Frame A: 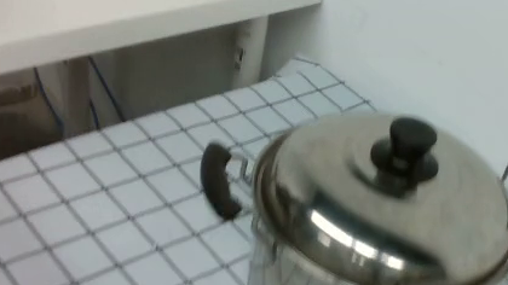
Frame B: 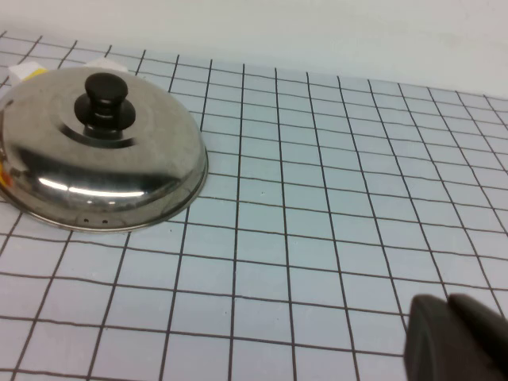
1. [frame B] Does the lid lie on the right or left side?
left
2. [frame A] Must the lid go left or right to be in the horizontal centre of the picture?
left
